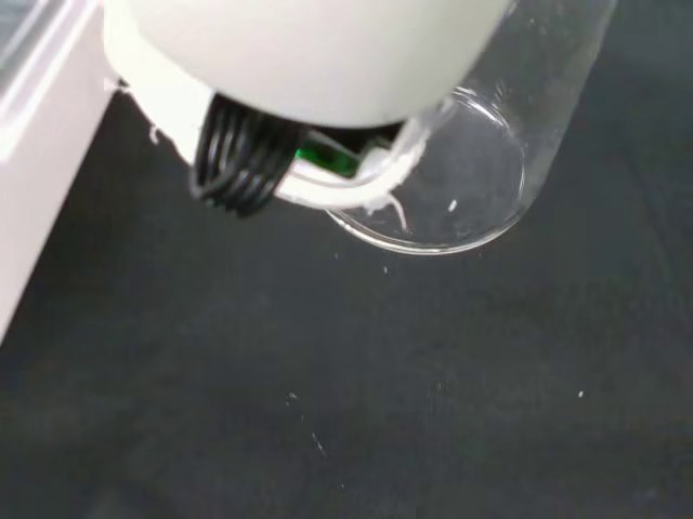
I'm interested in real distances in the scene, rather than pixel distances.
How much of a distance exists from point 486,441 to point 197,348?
11.3cm

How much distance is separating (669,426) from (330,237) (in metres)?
0.154

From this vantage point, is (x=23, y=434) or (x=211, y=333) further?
(x=211, y=333)

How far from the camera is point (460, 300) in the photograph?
27.9 centimetres

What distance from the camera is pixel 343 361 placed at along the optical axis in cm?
25.5

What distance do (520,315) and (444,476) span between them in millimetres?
81

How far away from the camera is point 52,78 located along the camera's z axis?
0.268m

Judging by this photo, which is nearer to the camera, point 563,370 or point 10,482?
point 10,482

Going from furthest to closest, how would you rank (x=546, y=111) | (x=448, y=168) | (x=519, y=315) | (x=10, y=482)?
(x=546, y=111) → (x=448, y=168) → (x=519, y=315) → (x=10, y=482)

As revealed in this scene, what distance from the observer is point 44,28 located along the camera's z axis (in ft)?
0.873

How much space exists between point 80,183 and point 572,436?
0.779ft

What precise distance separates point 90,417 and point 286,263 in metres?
0.098

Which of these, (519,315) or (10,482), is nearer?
(10,482)

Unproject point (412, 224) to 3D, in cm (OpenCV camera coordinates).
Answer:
(2.9, -1.7, 31.2)

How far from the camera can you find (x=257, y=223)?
0.300 metres

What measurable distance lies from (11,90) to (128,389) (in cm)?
11.8

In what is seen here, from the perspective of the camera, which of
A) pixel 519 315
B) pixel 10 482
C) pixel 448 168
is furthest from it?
pixel 448 168

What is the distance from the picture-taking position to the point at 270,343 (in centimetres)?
25.8

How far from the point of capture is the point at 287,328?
0.263 m

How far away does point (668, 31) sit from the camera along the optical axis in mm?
449

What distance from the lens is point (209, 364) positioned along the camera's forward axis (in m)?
0.249

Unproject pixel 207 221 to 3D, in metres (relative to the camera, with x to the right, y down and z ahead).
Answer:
(-0.064, -0.018, 0.299)

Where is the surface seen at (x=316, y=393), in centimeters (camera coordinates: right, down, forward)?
(-1.2, 4.9, 24.5)
